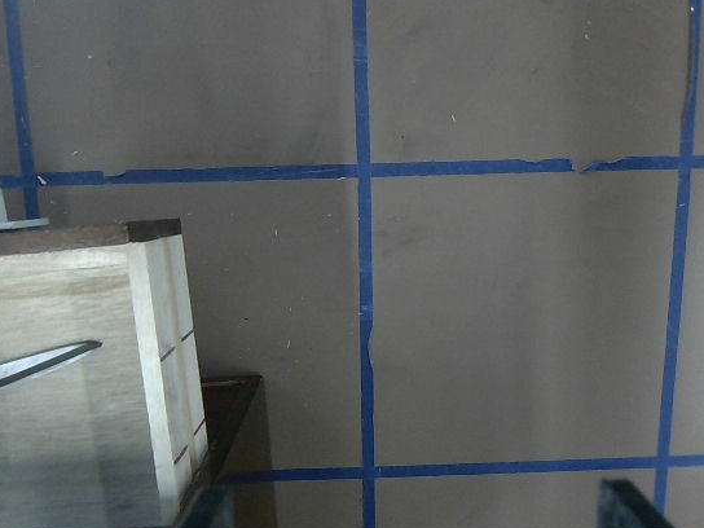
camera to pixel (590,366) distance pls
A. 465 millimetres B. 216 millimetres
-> A
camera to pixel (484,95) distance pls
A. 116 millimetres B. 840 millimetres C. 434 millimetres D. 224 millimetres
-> C
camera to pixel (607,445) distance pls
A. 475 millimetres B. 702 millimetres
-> A
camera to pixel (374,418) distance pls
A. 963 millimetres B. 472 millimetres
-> B
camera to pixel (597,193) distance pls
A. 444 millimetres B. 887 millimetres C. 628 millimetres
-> A
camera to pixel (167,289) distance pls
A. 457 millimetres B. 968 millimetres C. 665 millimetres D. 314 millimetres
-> D
